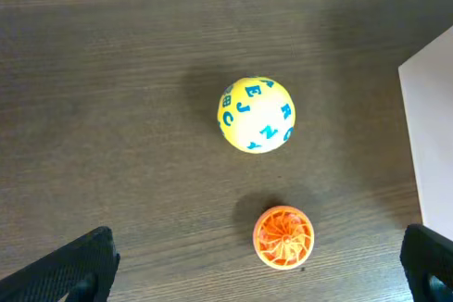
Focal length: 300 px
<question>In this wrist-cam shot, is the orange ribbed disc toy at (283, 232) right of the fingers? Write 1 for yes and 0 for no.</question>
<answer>1</answer>
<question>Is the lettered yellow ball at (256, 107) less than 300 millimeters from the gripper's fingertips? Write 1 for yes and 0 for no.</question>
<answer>1</answer>
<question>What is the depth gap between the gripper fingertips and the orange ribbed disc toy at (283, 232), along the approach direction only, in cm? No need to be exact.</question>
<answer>Still 12 centimeters.</answer>
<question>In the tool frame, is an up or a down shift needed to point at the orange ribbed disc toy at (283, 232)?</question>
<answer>It's down.</answer>
